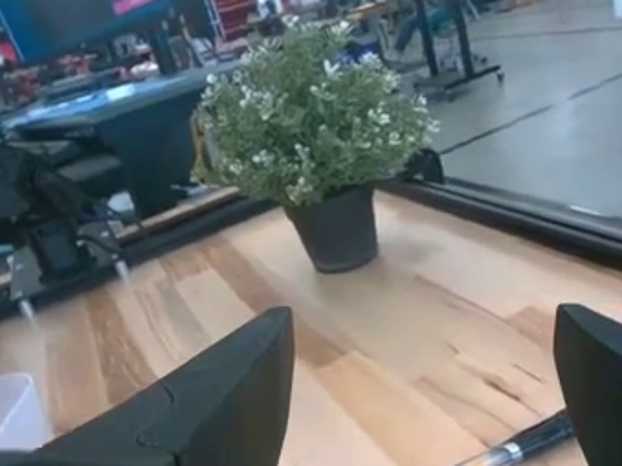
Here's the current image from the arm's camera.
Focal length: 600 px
> Question for the scene: gripper goes 0.2 meters ahead in its facing direction — is the pen at pixel (551, 432) still beyond it?
No
> how far do the fingers have to go forward to get to the small potted plant at pixel (311, 122)
Tell me briefly.
0.385 meters in the pointing direction.
> What left-right and up-down translation of the end effector aligns it with the pen at pixel (551, 432), leaving depth alone? Tell me briefly.
About 0.084 meters to the right and 0.152 meters down.
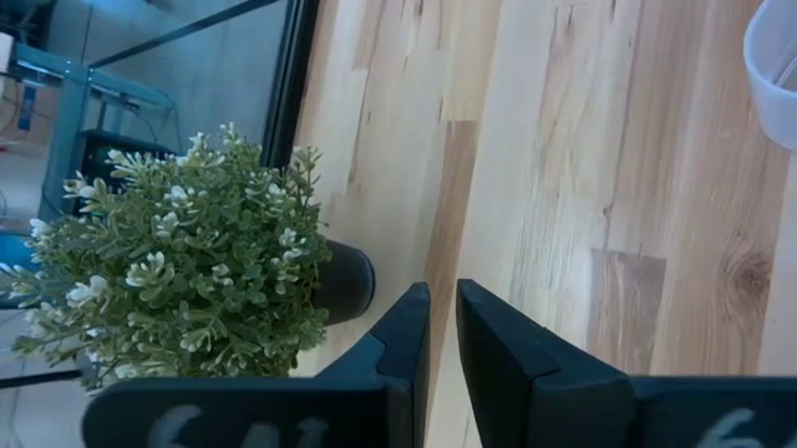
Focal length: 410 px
> Question for the scene: gripper goes 0.2 meters ahead in its facing direction — is the potted plant at pixel (181, 288) still beyond it?
No
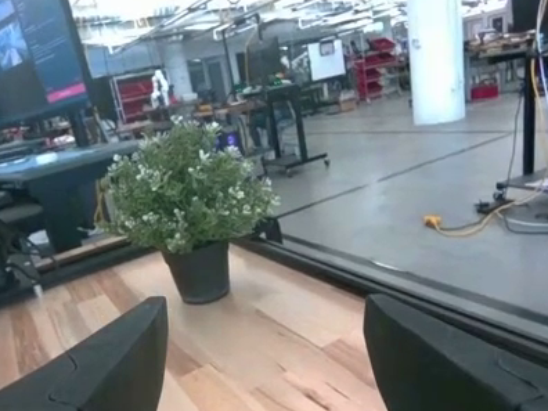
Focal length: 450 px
> Question for the scene: gripper goes 0.15 meters ahead in its facing direction — is the small potted plant at pixel (191, 201) still beyond it?
Yes
